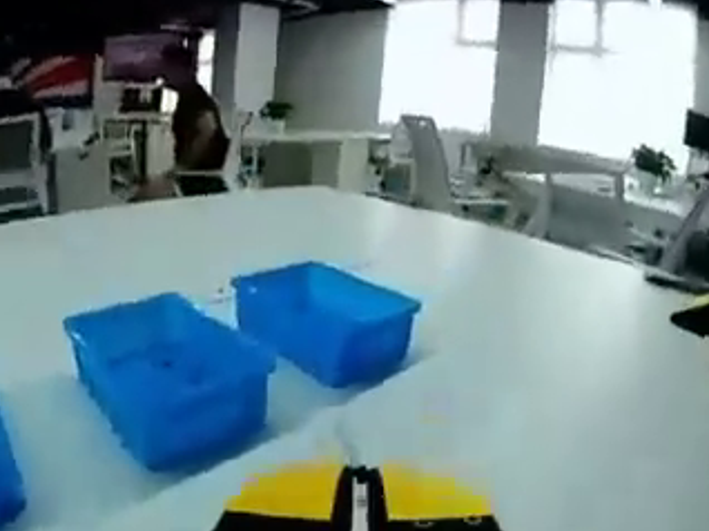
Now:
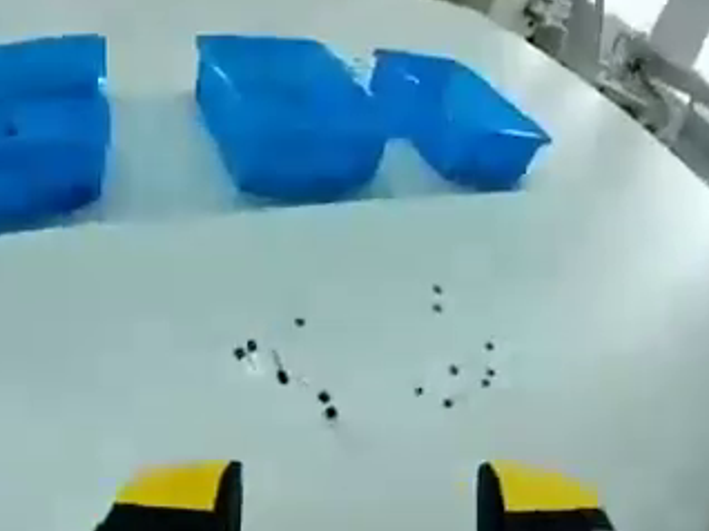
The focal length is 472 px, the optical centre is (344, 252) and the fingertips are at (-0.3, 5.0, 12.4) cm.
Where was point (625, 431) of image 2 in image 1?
out of view
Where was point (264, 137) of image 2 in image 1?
[153, 414]
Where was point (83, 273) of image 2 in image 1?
out of view
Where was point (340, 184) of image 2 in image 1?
[239, 434]
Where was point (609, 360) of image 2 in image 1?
[554, 476]
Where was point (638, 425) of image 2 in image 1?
[609, 518]
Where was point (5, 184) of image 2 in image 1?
out of view
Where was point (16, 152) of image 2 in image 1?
out of view
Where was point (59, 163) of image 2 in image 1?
out of view
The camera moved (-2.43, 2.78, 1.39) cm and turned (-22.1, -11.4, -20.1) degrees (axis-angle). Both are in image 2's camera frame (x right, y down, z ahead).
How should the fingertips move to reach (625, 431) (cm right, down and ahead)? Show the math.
Match in image 1: out of view, so can't triangulate
Depth ≈ 24.6 cm
Right of the camera ≈ 17.9 cm
Down from the camera ≈ 11.4 cm
Offset = (right, down, depth) - fingertips = (17.9, 11.4, 24.6) - (-0.3, 5.0, 12.4) = (18.2, 6.4, 12.2) cm
Between the fingers? no
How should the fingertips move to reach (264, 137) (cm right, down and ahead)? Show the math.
Match in image 1: (153, 414)
Lens distortion: too large to triangulate
Depth ≈ 28.1 cm
Right of the camera ≈ -4.9 cm
Down from the camera ≈ -7.1 cm
Offset = (right, down, depth) - fingertips = (-4.9, -7.1, 28.1) - (-0.3, 5.0, 12.4) = (-4.6, -12.1, 15.7) cm
Between the fingers? no
